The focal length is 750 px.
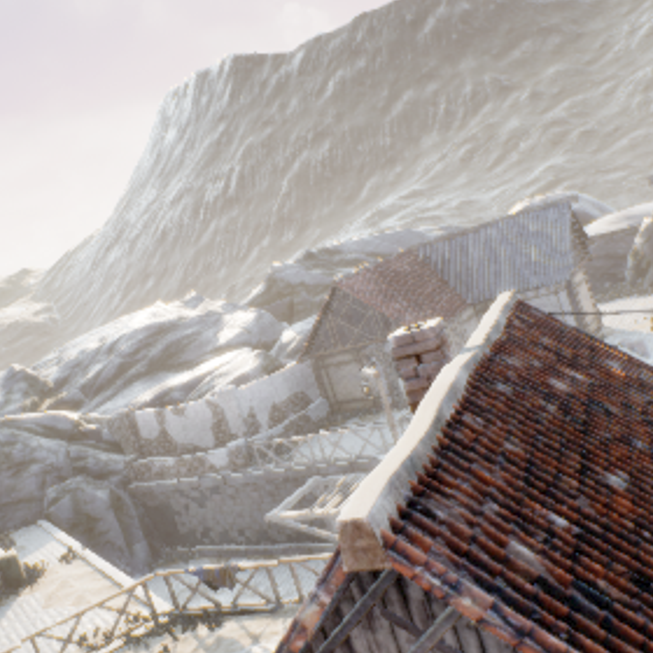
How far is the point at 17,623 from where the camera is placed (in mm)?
20367

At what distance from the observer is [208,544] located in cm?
3080

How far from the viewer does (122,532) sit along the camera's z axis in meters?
31.2

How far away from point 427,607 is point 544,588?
796 millimetres

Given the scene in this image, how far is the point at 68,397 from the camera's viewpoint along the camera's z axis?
40608mm

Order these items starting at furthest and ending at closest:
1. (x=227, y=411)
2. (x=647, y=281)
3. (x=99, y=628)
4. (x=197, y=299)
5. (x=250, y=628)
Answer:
(x=197, y=299), (x=647, y=281), (x=227, y=411), (x=99, y=628), (x=250, y=628)

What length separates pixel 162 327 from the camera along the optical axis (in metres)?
46.1

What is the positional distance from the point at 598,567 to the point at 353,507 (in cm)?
183

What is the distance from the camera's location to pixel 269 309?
170 ft

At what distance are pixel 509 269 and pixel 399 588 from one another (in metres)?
30.1

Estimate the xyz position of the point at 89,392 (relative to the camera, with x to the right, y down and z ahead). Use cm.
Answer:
(-1401, 399, 4192)

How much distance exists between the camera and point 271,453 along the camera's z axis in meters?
28.4

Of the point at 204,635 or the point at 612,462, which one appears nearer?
the point at 612,462

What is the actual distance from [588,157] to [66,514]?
71526mm

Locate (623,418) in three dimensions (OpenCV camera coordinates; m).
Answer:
(3.05, 1.00, 8.50)

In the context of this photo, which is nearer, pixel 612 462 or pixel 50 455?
pixel 612 462

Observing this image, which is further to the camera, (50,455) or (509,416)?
(50,455)

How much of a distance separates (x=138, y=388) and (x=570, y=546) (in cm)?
3790

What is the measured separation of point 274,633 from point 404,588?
39.4 ft

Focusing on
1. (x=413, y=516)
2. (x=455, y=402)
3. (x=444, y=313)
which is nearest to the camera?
(x=413, y=516)

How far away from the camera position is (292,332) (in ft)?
151

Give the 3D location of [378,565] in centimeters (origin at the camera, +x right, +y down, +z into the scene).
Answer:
(27, 140, 440)

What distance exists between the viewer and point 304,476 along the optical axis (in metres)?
27.8
